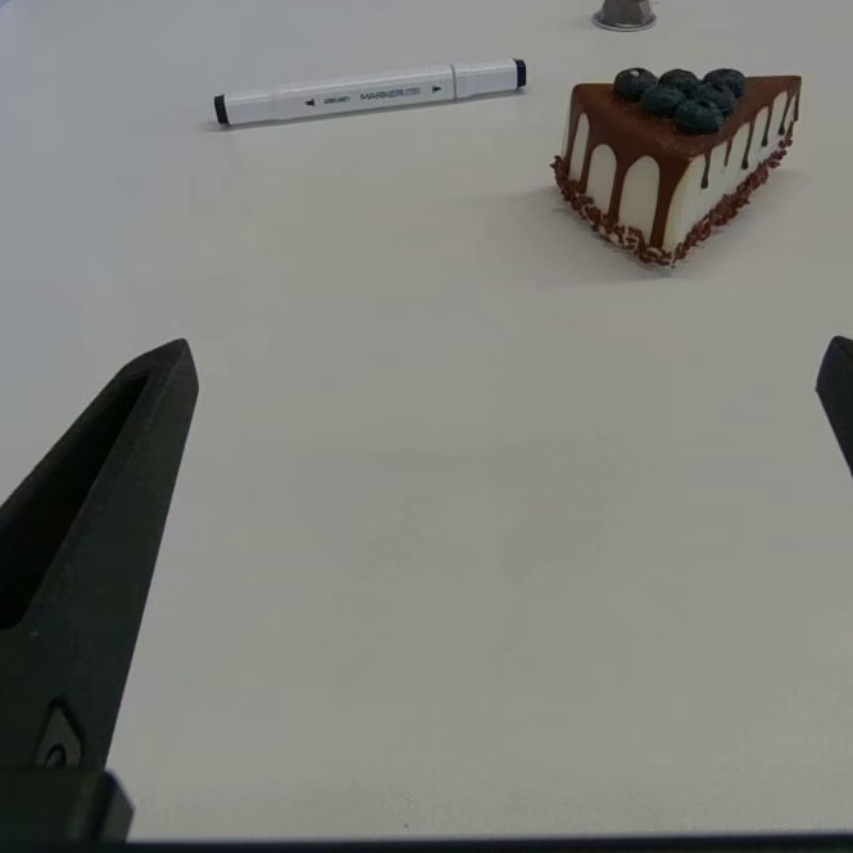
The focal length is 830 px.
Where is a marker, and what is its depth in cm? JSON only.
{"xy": [440, 81], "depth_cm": 40.3}
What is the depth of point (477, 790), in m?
0.17
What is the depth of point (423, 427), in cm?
24.5
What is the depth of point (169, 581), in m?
0.21
